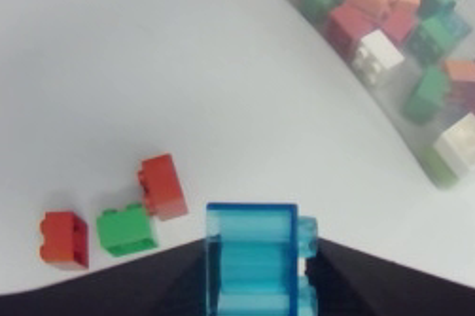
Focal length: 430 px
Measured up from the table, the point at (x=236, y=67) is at 0mm.
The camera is 273mm above the table.
